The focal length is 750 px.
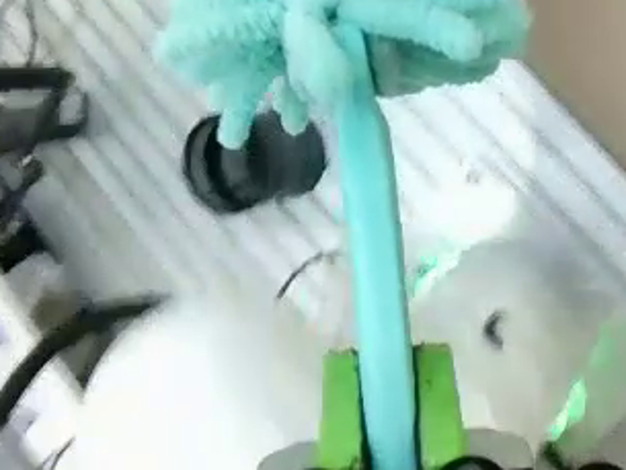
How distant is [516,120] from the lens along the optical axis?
1.509ft

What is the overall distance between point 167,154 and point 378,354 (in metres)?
0.513

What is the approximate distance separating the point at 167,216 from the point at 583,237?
0.343 meters

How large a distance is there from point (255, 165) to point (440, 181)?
0.123 m

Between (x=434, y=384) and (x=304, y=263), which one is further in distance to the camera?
(x=304, y=263)

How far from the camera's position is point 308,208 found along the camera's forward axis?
534 millimetres

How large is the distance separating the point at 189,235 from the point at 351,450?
1.653 ft

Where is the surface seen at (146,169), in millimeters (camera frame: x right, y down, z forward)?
(-142, -55, 628)

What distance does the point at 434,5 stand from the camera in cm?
11.3

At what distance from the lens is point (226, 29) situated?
0.124 metres

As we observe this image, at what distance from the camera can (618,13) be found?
1.232 feet

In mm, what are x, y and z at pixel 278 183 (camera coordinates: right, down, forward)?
(-24, -34, 502)

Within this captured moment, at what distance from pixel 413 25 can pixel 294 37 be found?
0.019 meters

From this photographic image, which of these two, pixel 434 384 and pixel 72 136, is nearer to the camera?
pixel 434 384

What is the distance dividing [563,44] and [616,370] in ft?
0.685

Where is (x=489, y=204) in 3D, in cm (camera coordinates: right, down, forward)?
(11.5, -2.0, 48.1)

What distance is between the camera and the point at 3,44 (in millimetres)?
746

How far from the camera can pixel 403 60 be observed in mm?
123

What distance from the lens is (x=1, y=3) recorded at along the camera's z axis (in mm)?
741

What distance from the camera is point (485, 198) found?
18.92 inches

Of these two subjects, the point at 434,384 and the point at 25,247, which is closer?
the point at 434,384
